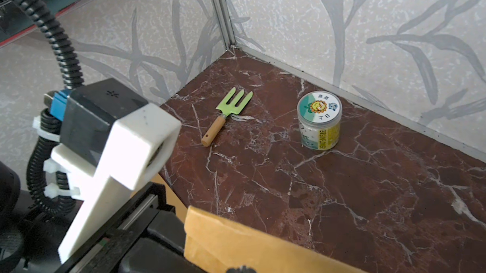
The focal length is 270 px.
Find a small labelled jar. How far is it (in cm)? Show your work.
Location: (320, 106)
Edges: (299, 120), (340, 120)
Apparent size = 340 − 299 = 41 px
Physical size ≈ 7.6 cm
Depth = focal length × physical size / apparent size = 270 × 7.6 / 41 = 50.0 cm
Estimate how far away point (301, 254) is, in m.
0.130
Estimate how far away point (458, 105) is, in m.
0.495
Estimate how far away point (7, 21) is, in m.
0.453
